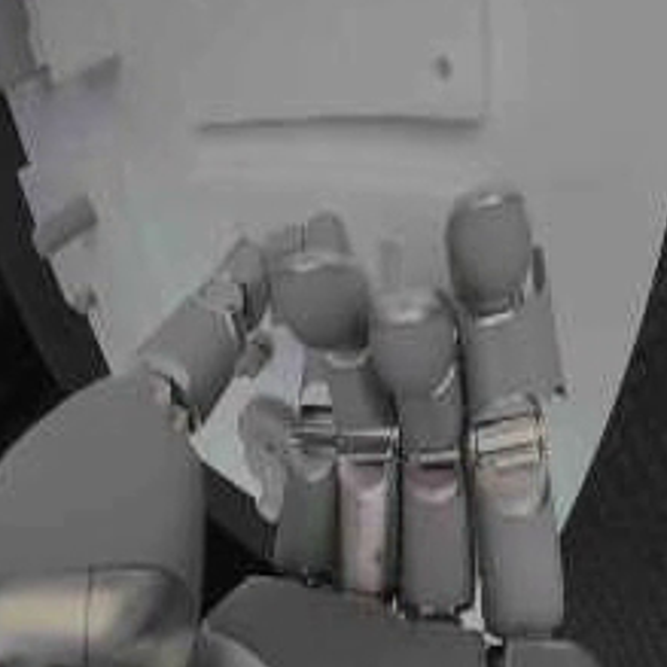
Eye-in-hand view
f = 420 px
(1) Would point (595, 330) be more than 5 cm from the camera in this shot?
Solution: yes
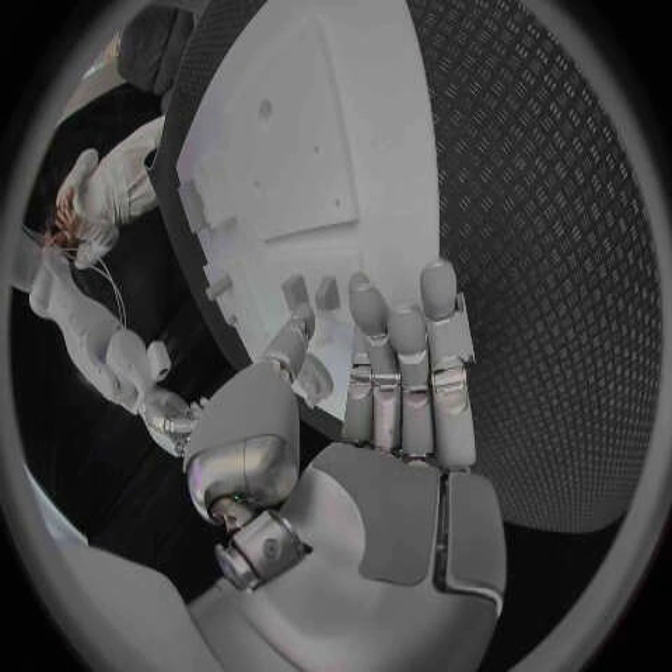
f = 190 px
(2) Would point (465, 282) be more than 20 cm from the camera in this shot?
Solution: no
